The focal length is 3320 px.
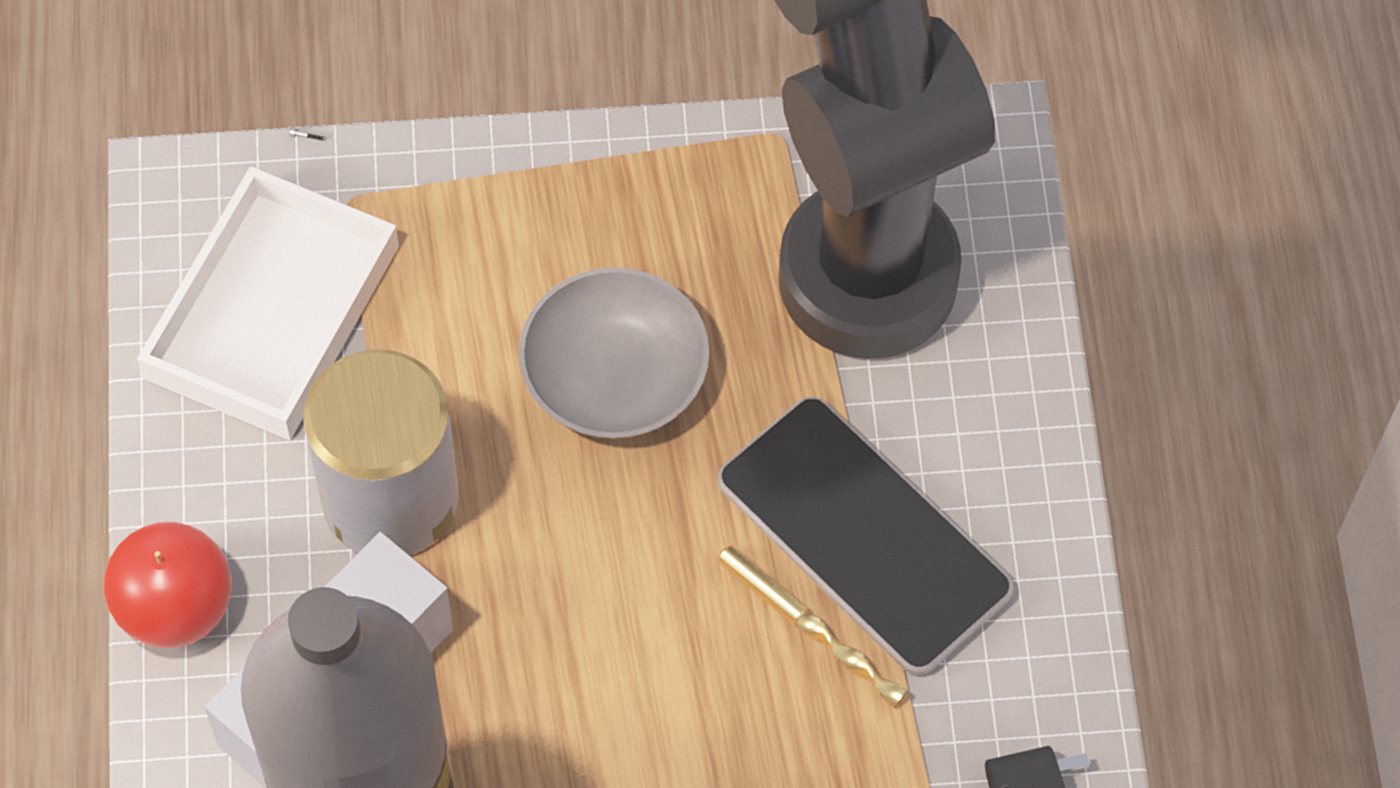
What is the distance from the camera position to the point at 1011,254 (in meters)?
1.867

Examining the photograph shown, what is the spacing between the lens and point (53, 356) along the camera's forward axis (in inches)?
104.31

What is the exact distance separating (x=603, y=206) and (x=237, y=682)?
36.4 centimetres

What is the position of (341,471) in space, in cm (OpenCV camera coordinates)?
(-18.2, 3.9, 168.3)

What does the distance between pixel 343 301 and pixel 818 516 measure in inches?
11.53

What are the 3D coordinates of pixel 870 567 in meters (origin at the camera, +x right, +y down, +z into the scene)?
(0.091, 0.093, 1.770)

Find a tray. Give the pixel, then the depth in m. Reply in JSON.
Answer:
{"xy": [268, 302], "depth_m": 1.841}

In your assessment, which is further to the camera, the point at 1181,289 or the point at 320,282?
the point at 1181,289

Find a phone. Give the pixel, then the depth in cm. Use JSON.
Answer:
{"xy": [865, 535], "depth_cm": 177.8}

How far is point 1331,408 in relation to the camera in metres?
2.643

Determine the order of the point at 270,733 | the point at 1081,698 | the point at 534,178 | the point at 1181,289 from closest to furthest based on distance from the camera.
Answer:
the point at 270,733, the point at 1081,698, the point at 534,178, the point at 1181,289

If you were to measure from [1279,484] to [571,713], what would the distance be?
1.023 m

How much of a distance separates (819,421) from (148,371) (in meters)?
0.367

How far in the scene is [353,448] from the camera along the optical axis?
5.526 feet

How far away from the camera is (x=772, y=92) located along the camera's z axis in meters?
2.766

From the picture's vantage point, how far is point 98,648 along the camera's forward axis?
2.540 metres

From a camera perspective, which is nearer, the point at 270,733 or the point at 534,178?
the point at 270,733

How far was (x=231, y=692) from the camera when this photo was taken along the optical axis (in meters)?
1.681

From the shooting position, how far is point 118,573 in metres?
1.716
